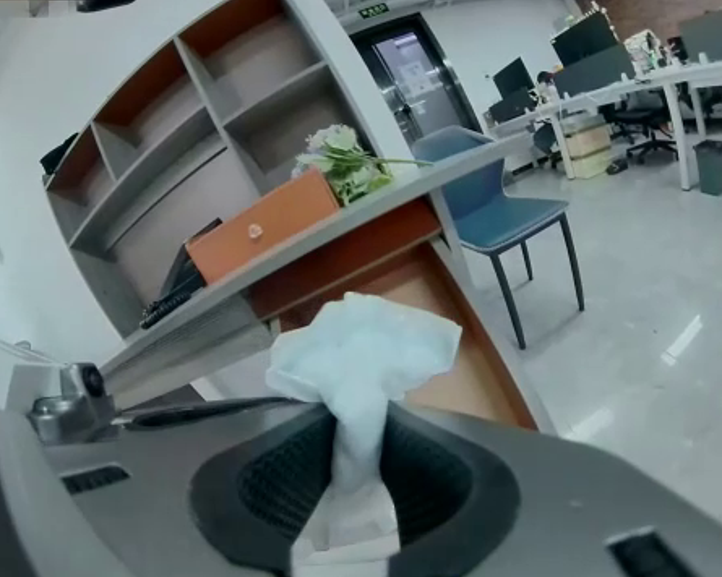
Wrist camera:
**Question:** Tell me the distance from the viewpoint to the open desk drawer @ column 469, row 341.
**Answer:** 232 mm from the camera.

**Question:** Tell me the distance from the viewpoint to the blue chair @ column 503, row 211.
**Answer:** 868 mm from the camera.

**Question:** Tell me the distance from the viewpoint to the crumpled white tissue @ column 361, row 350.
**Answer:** 100 mm from the camera.

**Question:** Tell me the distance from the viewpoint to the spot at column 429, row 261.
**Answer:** 282 mm from the camera.

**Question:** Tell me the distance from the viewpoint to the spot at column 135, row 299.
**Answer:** 642 mm from the camera.

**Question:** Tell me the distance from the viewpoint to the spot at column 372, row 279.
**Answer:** 300 mm from the camera.

